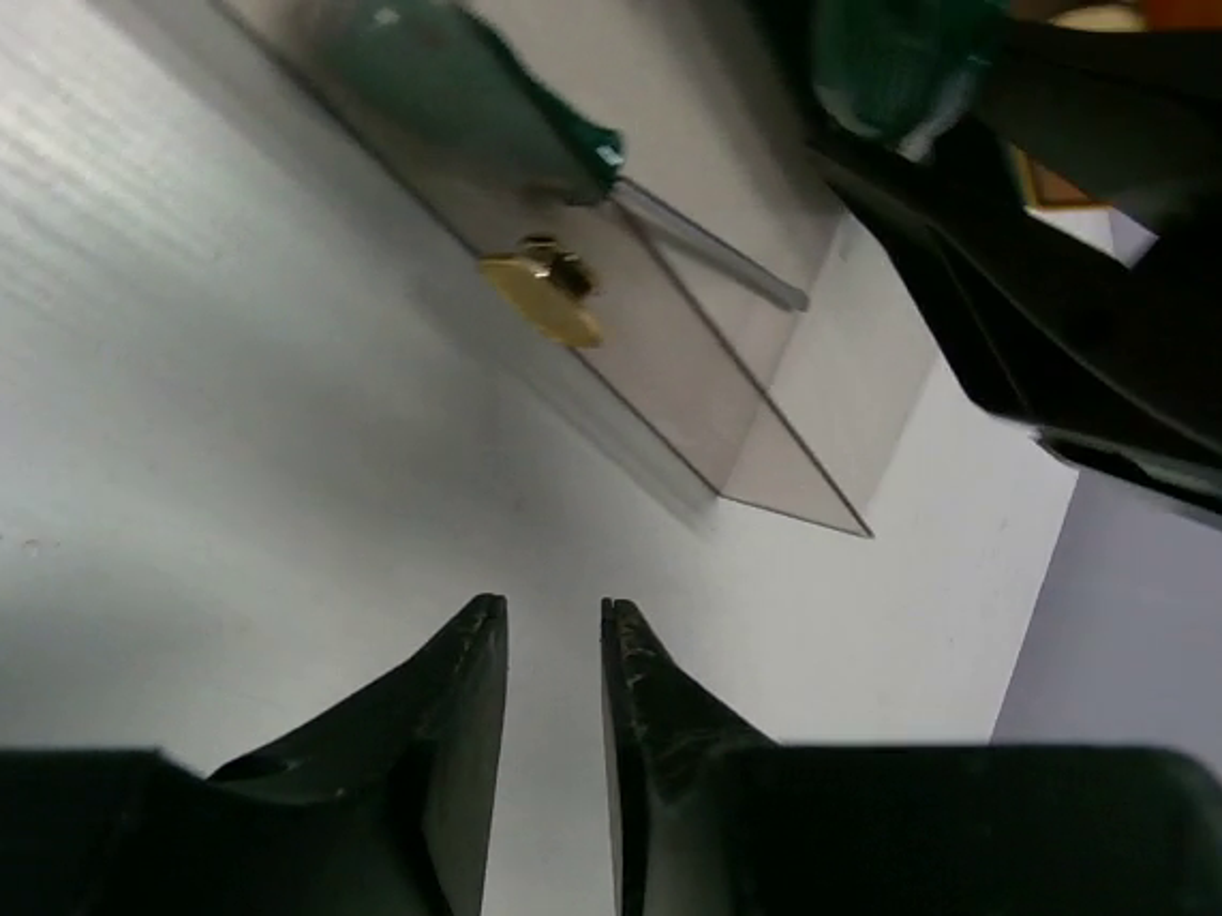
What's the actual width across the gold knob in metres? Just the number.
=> 0.031
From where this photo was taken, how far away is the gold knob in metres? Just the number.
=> 0.215
